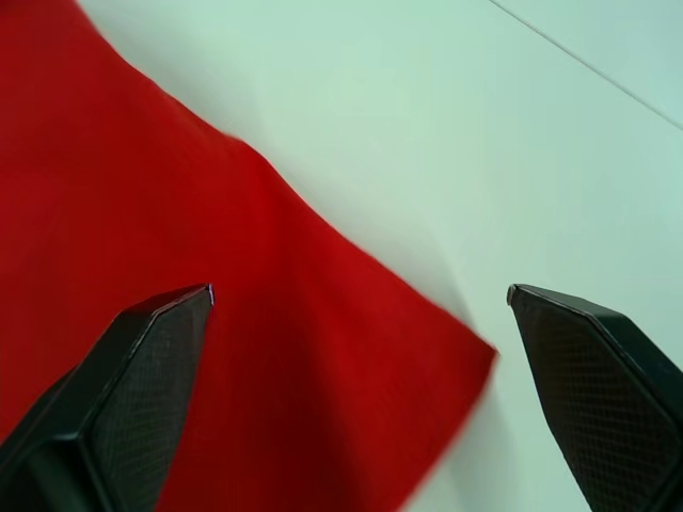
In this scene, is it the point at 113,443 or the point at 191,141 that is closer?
the point at 113,443

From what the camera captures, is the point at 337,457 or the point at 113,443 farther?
the point at 337,457

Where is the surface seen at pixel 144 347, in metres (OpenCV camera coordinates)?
(-0.031, 0.015, 0.066)

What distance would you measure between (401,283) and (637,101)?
0.464ft

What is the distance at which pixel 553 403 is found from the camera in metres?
0.081

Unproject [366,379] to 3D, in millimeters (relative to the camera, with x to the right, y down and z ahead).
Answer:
(6, 30, 100)

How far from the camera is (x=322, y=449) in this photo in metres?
0.092

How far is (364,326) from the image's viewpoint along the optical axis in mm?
107

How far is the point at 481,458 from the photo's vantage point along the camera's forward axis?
96mm

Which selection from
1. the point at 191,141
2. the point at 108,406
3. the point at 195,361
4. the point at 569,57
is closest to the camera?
the point at 108,406

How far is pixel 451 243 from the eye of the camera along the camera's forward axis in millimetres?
123

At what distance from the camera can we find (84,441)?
2.06 inches

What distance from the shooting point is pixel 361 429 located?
0.095 metres

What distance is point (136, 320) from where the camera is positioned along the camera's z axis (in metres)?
0.071

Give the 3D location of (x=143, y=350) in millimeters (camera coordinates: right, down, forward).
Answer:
(-31, 15, 65)

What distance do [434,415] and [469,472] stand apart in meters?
0.014

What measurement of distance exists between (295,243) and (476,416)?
0.064 metres

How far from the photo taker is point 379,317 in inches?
4.31

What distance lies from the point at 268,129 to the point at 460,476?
4.23 inches

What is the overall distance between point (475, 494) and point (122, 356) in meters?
0.080

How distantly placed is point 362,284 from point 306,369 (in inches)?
1.08

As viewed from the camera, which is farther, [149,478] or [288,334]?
[288,334]

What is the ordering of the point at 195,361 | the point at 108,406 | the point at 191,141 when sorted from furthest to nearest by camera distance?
the point at 191,141, the point at 195,361, the point at 108,406
